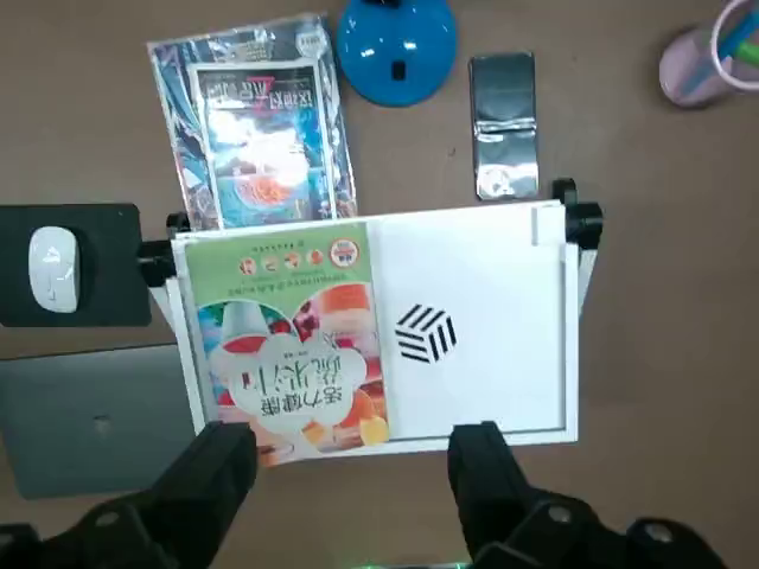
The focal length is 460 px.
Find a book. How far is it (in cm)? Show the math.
Position in the image: (286, 340)
Opposite edges: (274, 232), (298, 458)
Span in the image = √((298 - 274)² + (458 - 232)²) = 227 px
Actual span ≈ 24.6 cm
Distance from the camera = focal length · actual span / span in the image = 460 · 24.6 / 227 = 49.9 cm
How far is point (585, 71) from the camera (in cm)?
53.4
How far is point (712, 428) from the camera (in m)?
0.623
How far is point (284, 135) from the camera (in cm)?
53.9
